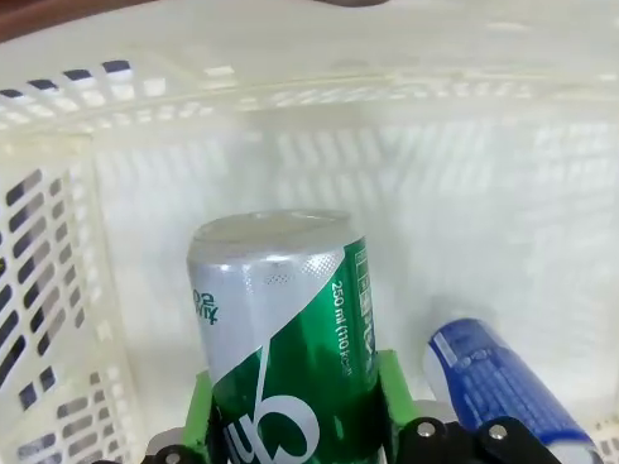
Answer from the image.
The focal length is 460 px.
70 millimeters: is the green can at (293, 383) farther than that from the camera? yes
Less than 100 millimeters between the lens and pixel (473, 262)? no
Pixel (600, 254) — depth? approx. 263 millimeters
